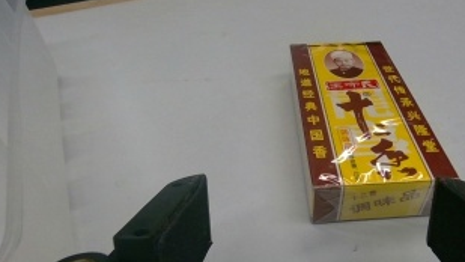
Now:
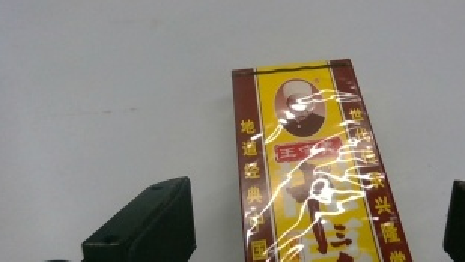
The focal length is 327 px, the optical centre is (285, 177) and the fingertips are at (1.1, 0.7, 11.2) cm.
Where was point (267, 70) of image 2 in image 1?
[317, 44]
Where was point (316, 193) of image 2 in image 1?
[360, 107]
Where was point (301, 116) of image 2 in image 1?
[345, 68]
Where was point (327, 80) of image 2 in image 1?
[364, 51]
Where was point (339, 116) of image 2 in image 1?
[374, 69]
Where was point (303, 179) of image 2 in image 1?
[349, 100]
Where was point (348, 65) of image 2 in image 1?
[379, 44]
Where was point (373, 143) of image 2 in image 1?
[403, 84]
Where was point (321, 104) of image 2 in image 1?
[360, 63]
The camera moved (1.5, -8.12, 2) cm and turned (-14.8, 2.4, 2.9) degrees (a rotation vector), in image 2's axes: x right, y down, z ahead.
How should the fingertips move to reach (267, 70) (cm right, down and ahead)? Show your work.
Same point in image 1: (317, 44)
Lens distortion: small
Corrected for the turn = (317, 44) rotated by (14.8, -2.4, -2.9) degrees = (297, -70)
Parallax in y = -70 - 70 = -140 px
Pixels from centre = -70 - 177 = -247 px
Depth = (focal length × move down - pixels from centre × move ahead) / parallax = (327 × (-8.12) - (-247) × 2) / (-140) = (-2655.24 - (-494)) / (-140) = -2161.24 / (-140) = 15.4 cm
Right of the camera = (x - centre x) × depth / focal length = (267 - 285) × 15.4 / 327 = -0.8 cm
Down from the camera = (y - centre y) × depth / focal length = (70 - 177) × 15.4 / 327 = -5.0 cm
From the fingertips = (right, down, depth) - fingertips = (-0.8, -5.0, 15.4) - (1.1, 0.7, 11.2) = (-1.9, -5.7, 4.2) cm
If I closed now, would that point be between the fingertips? no
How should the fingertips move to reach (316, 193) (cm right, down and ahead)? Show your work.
Same point in image 1: (360, 107)
Lens distortion: small
Corrected for the turn = (360, 107) rotated by (14.8, -2.4, -2.9) degrees = (346, 8)
Parallax in y = 8 - 193 = -185 px
Pixels from centre = 8 - 177 = -169 px
Depth = (focal length × move down - pixels from centre × move ahead) / parallax = (327 × (-8.12) - (-169) × 2) / (-185) = (-2655.24 - (-338)) / (-185) = -2317.24 / (-185) = 12.5 cm
Right of the camera = (x - centre x) × depth / focal length = (316 - 285) × 12.5 / 327 = 1.2 cm
Down from the camera = (y - centre y) × depth / focal length = (193 - 177) × 12.5 / 327 = 0.6 cm
From the fingertips = (right, down, depth) - fingertips = (1.2, 0.6, 12.5) - (1.1, 0.7, 11.2) = (0.1, -0.1, 1.3) cm
If I closed now, would that point be between the fingertips? maybe
